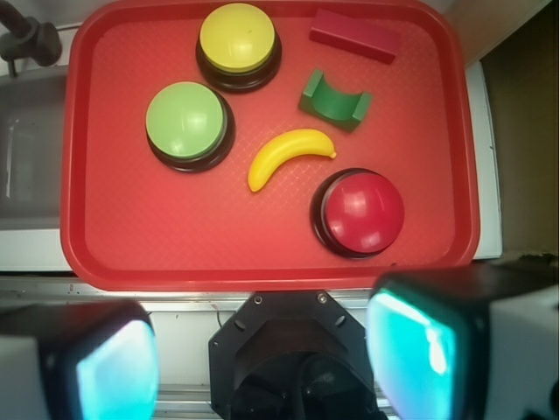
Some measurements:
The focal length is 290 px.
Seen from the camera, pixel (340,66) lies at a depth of 29.6 cm.
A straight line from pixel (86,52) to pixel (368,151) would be 31.3 cm long.
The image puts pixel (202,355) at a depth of 27.9 cm.
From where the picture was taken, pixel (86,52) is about 28.5 cm away.
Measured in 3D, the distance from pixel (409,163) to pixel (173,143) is 23.1 cm.
